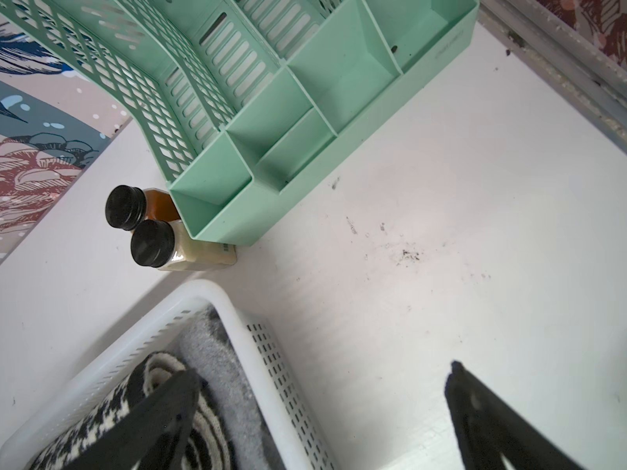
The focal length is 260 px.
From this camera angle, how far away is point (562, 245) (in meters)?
0.220

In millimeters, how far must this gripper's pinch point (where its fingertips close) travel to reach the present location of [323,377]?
202

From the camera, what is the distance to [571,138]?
0.227 m

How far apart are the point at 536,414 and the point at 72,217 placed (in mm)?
677

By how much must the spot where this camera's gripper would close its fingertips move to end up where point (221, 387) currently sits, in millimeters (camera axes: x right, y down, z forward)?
(-85, 77, 142)

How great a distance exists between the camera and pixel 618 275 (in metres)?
0.205

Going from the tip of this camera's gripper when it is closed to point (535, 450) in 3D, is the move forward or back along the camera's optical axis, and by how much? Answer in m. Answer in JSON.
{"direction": "back", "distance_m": 0.036}

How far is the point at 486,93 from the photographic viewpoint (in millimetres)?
255

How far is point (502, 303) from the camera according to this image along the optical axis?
230 mm

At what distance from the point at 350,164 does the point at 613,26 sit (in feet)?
0.850

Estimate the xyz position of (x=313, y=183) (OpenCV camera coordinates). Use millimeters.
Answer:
(0, -55, 300)

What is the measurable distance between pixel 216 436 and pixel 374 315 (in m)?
0.175

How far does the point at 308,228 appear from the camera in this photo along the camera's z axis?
1.002 feet

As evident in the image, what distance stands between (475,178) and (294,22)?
0.295 meters

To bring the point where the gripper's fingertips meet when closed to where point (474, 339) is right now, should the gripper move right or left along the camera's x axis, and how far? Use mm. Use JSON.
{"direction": "right", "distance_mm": 142}

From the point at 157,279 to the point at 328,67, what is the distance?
339mm

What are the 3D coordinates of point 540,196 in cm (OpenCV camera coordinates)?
(20.2, -3.2, 23.0)

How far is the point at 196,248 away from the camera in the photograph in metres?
0.276

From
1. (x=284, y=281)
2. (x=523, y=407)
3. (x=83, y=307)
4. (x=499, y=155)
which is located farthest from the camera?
(x=83, y=307)

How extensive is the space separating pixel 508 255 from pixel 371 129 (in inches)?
6.89

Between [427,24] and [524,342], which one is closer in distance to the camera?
[524,342]

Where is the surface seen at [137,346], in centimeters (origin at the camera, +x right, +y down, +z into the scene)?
(-16.5, 9.7, 25.0)

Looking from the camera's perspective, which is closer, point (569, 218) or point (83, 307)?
point (569, 218)

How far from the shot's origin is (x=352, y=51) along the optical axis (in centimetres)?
26.1

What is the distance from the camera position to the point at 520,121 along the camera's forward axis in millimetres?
242

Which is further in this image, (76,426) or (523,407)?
(76,426)

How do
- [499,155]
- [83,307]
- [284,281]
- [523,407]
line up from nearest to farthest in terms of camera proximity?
[523,407]
[499,155]
[284,281]
[83,307]
